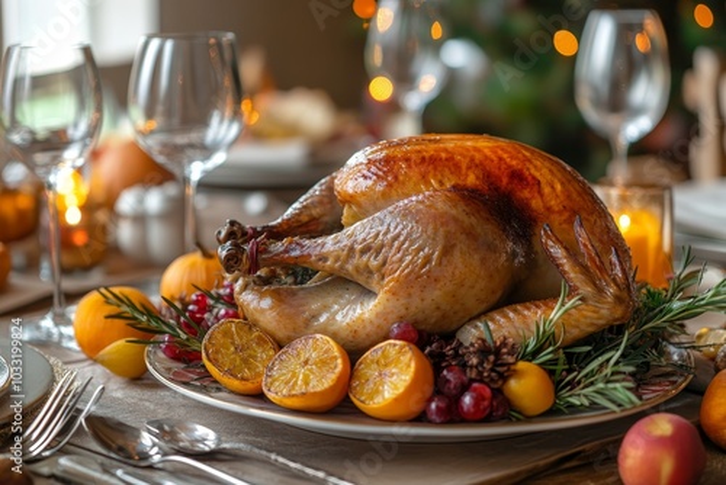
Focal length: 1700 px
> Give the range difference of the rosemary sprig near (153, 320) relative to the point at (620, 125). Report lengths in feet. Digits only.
-2.2
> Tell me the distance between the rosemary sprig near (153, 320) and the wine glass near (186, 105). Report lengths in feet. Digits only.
0.9
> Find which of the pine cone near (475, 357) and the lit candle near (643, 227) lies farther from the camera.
lit candle
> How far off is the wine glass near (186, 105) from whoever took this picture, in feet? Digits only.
4.8
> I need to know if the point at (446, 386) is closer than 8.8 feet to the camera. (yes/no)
Yes
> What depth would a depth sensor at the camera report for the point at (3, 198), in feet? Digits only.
5.6
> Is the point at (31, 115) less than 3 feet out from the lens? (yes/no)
No
